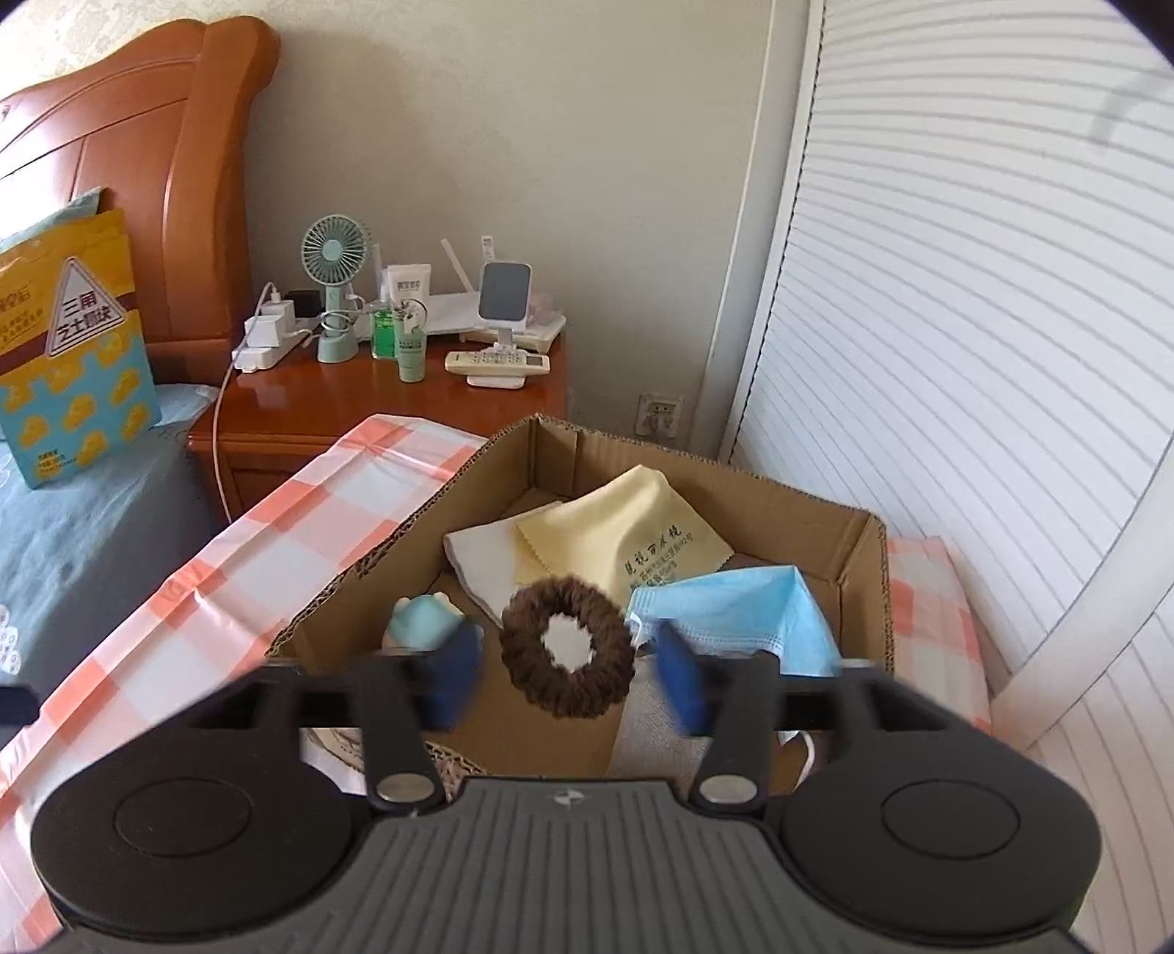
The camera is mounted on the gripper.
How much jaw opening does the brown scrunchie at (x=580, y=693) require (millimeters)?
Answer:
32 mm
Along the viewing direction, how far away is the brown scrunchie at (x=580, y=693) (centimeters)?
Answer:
12.5 cm.
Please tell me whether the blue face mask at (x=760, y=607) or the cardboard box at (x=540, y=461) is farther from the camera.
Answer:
Probably the cardboard box.
